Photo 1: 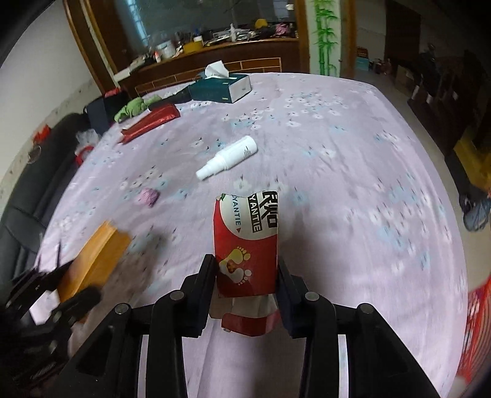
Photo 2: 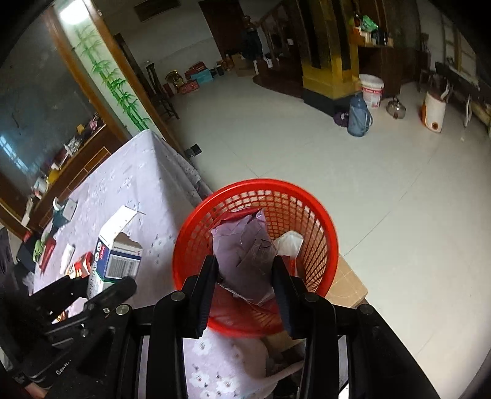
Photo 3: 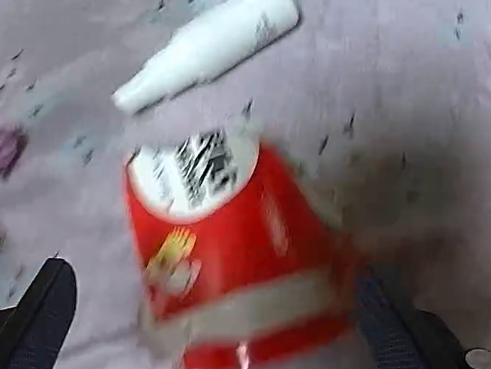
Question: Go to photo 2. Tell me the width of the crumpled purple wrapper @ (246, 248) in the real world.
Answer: approx. 38 mm

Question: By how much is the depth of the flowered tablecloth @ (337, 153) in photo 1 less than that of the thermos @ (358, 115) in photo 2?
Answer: 871 mm

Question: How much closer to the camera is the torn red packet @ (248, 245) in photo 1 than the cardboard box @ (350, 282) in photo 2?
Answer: 200 mm

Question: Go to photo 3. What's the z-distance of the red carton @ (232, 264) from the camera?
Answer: approx. 154 mm

